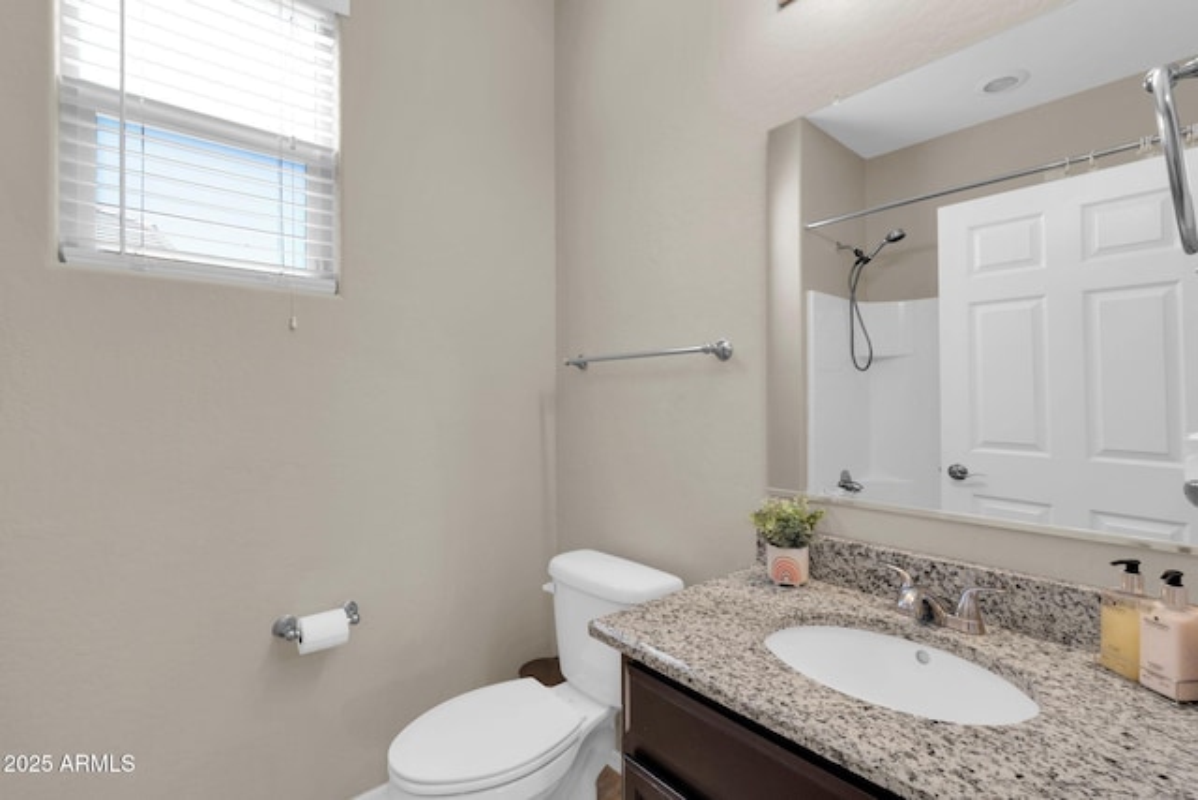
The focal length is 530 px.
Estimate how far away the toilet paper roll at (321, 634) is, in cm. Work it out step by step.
Edge pixels: (300, 638), (351, 625)
True size ~ 13.8 cm
Apparent size = sqrt((351 - 300)**2 + (638 - 625)**2) = 53 px
Depth = focal length * true size / apparent size = 530 * 13.8 / 53 = 138.0 cm
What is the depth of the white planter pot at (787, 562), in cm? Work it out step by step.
Edge pixels: (765, 564), (809, 564)
True size ~ 9.4 cm
Apparent size = 809 - 765 = 44 px
Depth = focal length * true size / apparent size = 530 * 9.4 / 44 = 113.2 cm
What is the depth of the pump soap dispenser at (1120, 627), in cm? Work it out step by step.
Edge pixels: (1129, 558), (1118, 675)
True size ~ 16.8 cm
Apparent size = sqrt((1129 - 1118)**2 + (675 - 558)**2) = 118 px
Depth = focal length * true size / apparent size = 530 * 16.8 / 118 = 75.5 cm
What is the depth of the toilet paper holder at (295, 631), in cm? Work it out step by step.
Edge pixels: (272, 634), (359, 614)
True size ~ 23.4 cm
Apparent size = sqrt((359 - 272)**2 + (634 - 614)**2) = 89 px
Depth = focal length * true size / apparent size = 530 * 23.4 / 89 = 139.3 cm
